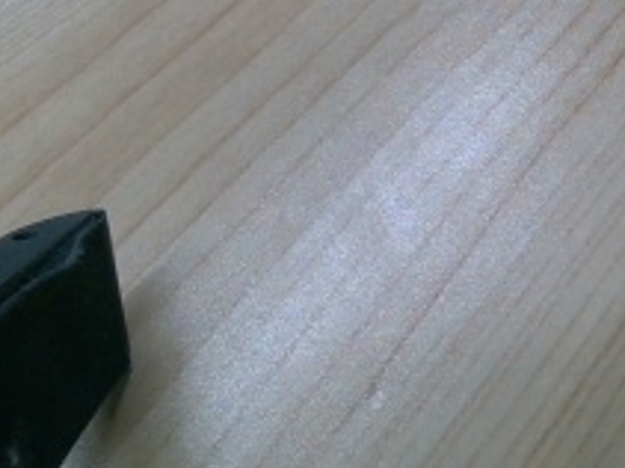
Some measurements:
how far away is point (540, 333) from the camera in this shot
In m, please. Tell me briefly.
That's 0.095 m.
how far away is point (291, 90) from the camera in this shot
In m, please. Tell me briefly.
That's 0.117 m.
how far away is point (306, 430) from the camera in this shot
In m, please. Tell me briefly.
That's 0.093 m.
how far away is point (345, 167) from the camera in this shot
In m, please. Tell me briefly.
That's 0.109 m.
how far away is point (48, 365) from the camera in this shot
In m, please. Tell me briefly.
That's 0.073 m.
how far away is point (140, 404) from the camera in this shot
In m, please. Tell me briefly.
That's 0.098 m.
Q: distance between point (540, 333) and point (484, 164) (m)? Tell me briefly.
Roughly 0.030 m.
